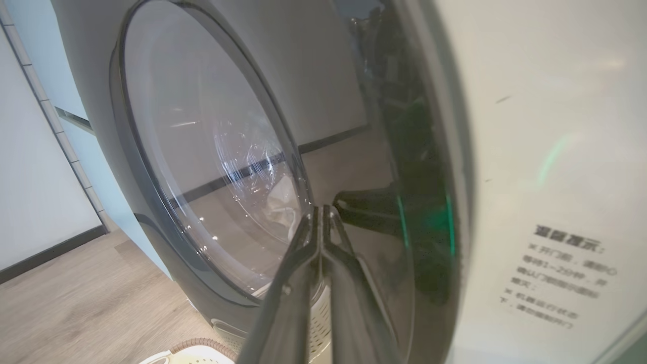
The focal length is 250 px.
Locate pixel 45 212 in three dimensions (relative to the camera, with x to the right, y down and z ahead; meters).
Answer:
(-0.981, 0.107, 0.828)

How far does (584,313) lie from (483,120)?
84mm

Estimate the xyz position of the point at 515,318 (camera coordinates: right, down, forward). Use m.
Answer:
(0.087, 0.061, 0.107)

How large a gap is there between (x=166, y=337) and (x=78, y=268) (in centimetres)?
51.8

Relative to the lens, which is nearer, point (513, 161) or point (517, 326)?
point (513, 161)

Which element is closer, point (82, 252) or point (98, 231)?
point (82, 252)

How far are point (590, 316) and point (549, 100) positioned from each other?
84mm

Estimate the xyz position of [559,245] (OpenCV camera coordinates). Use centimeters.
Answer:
(8.6, 2.3, 8.6)

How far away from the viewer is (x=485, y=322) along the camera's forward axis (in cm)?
12.1

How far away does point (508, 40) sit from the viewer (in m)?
0.075

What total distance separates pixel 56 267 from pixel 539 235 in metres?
1.288

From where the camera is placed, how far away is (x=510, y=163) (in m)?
0.088

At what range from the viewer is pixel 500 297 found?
0.110m

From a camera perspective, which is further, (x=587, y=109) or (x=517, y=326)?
(x=517, y=326)

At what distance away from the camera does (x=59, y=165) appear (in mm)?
818

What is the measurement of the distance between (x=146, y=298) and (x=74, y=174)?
555 millimetres

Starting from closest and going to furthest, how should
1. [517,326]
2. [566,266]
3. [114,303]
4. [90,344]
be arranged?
[566,266] → [517,326] → [90,344] → [114,303]

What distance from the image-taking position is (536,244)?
0.091 metres

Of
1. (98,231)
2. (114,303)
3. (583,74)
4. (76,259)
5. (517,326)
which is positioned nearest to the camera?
(583,74)

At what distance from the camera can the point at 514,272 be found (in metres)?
0.101

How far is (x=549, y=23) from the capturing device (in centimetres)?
6.7

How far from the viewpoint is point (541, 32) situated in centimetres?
6.9

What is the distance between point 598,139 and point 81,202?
4.296ft
